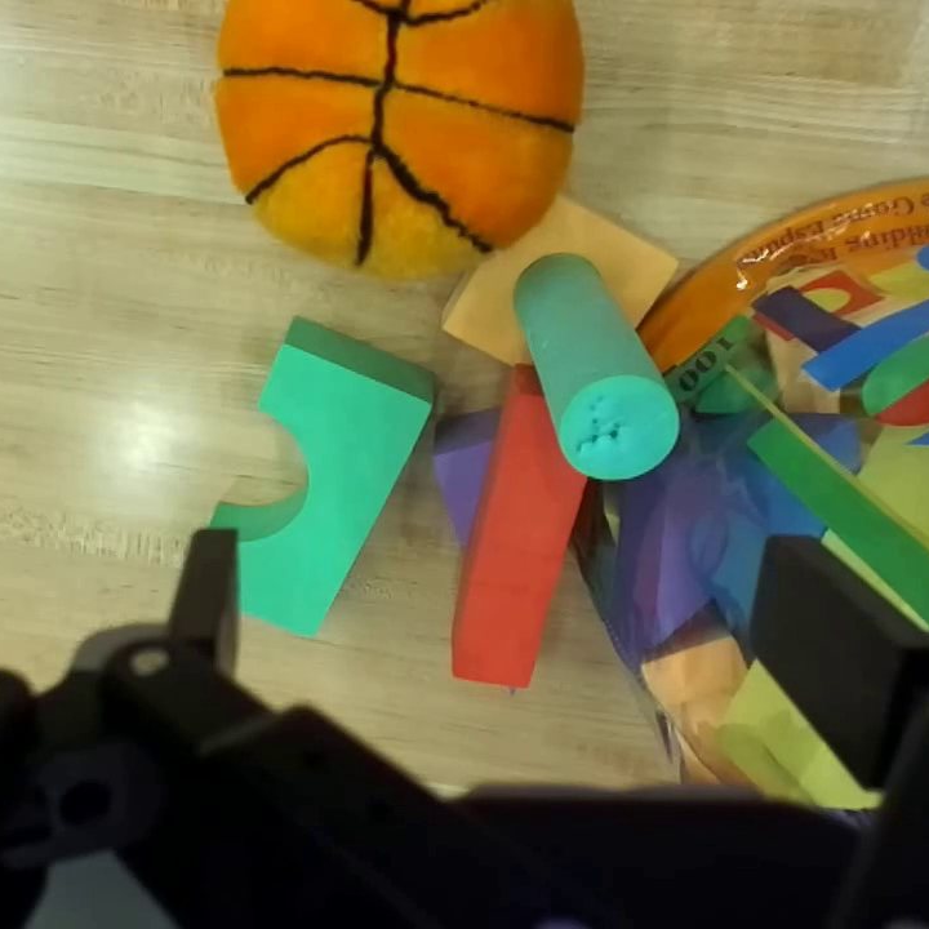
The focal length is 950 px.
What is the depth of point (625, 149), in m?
0.404
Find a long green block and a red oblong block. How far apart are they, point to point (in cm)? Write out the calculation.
Long green block: at (350, 395), depth ≈ 43.6 cm
Red oblong block: at (533, 481), depth ≈ 40.0 cm
Difference in the image plane ≈ 8.6 cm
Depth difference = 43.6 - 40.0 = 3.6 cm
Straight-line distance = √(difference in the image plane² + depth difference²) = √(8.6² + 3.6²) = 9.3 cm
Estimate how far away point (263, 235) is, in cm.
44.4
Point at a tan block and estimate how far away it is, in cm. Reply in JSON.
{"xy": [573, 230], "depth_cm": 40.5}
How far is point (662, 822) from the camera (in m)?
0.091
